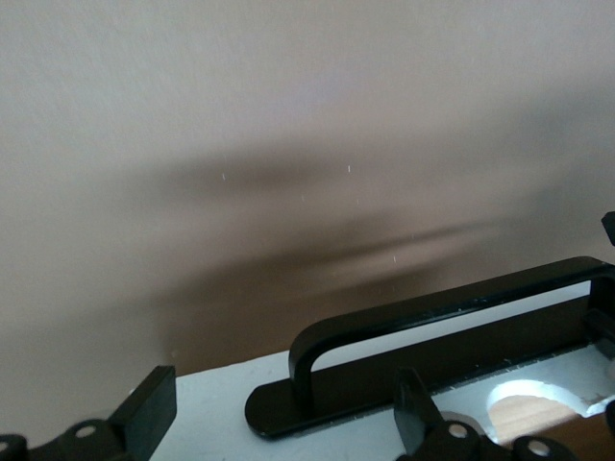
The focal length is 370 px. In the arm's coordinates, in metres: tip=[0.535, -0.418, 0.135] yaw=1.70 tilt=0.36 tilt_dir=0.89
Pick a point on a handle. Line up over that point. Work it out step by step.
Handle: at (332, 333)
Going straight down, the gripper lands at: (252, 256)
Error right in the picture: about 0.025 m
Error up in the picture: about 0.007 m (as if seen from straight overhead; perspective puts the point's pixel below the landing spot)
Picture right, in the arm's axes = (cos(yaw), sin(yaw)) = (cos(1.70), sin(1.70)) = (-0.129, 0.992)
Picture up, in the arm's axes = (-sin(yaw), cos(yaw)) = (-0.992, -0.129)
Move = error right * picture right + error up * picture up = 0.025 * (-0.129, 0.992) + 0.007 * (-0.992, -0.129) = (-0.010, 0.024) m
Target = tip + move = (0.535, -0.418) + (-0.010, 0.024) = (0.525, -0.394) m
Length of the move = sqrt((-0.010)^2 + 0.024^2) = 0.026 m
Lined up to begin with (within 0.02 m)? 0.026 >= 0.02, so no
